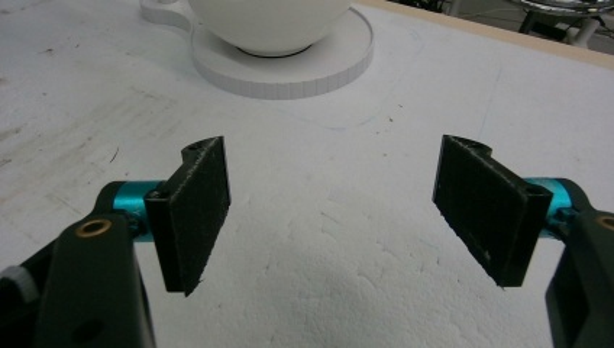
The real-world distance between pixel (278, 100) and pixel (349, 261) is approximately 138 millimetres.
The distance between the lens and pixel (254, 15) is 208 millimetres.
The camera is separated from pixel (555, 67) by 280 millimetres.
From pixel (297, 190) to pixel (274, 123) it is 62 millimetres.
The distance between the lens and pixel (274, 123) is 228 millimetres.
